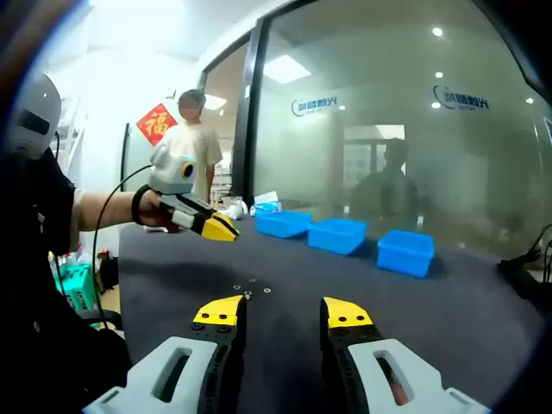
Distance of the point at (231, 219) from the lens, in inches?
about 29.0 in
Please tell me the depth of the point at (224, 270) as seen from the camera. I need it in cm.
about 30.1 cm
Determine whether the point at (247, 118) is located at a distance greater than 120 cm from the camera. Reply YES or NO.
NO
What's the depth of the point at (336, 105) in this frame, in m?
about 0.642 m
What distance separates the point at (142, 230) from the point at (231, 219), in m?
about 0.366 m
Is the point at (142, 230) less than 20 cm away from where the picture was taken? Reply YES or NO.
NO
